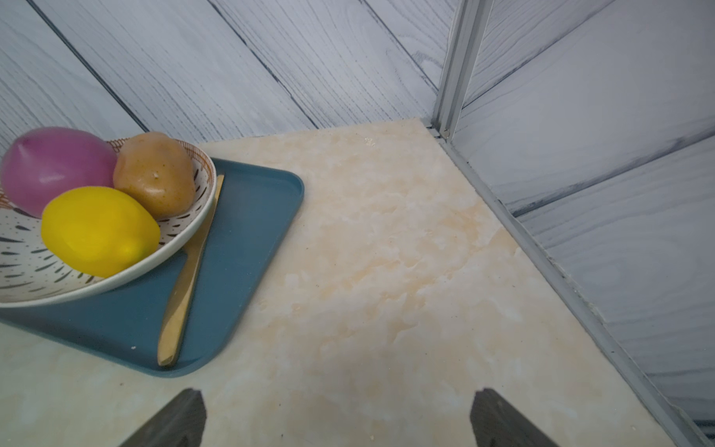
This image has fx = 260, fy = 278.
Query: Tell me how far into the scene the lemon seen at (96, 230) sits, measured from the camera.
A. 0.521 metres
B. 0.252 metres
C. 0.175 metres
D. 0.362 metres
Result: C. 0.175 metres
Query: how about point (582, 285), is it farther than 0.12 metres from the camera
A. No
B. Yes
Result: B. Yes
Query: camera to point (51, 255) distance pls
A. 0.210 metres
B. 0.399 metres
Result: A. 0.210 metres
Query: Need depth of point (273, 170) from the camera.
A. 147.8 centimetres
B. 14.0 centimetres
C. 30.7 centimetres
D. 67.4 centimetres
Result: C. 30.7 centimetres
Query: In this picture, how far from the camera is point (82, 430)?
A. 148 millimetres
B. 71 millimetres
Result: A. 148 millimetres
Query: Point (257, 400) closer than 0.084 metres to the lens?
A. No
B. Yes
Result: A. No
